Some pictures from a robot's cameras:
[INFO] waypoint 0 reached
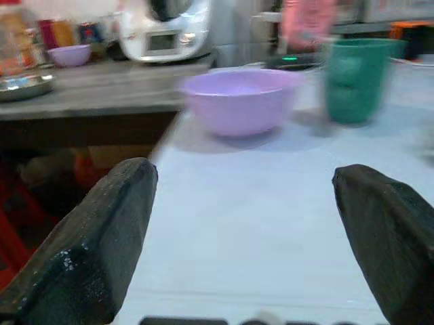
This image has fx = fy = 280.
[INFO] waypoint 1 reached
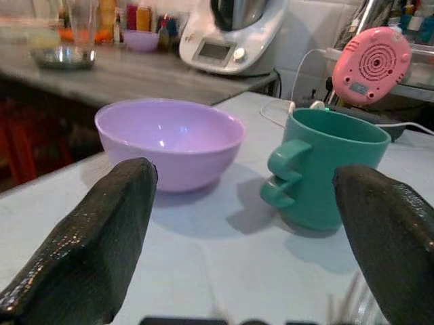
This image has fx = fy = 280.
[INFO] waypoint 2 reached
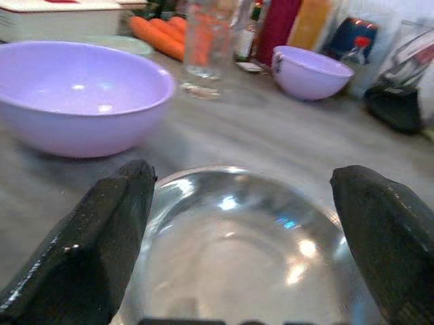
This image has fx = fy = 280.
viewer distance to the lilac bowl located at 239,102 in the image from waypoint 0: 27.7 centimetres
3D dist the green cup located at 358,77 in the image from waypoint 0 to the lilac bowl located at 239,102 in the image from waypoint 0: 13.8 centimetres
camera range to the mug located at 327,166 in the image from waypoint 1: 19.8 centimetres
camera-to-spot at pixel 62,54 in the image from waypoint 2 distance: 25.2 centimetres
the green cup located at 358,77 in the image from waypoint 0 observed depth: 30.1 centimetres
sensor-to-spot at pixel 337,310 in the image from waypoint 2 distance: 15.9 centimetres
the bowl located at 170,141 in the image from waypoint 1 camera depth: 32.2 centimetres
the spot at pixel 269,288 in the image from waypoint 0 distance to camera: 15.4 centimetres
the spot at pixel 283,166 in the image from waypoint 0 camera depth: 27.1 centimetres
